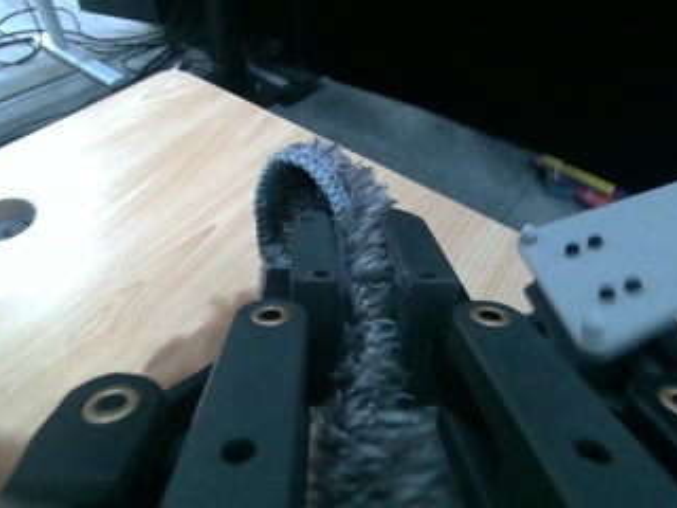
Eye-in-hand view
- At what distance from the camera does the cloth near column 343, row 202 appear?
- Around 0.120 m.
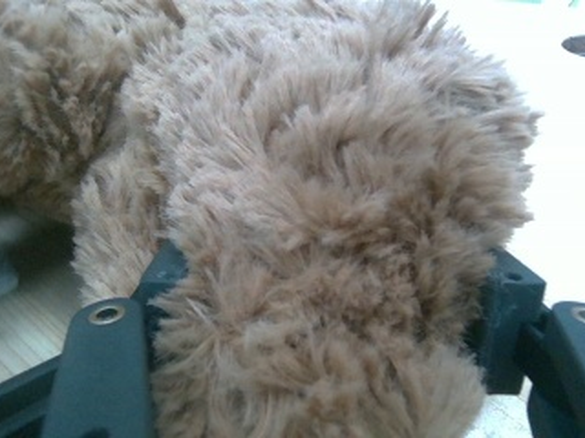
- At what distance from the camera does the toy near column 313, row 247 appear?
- Around 0.074 m.
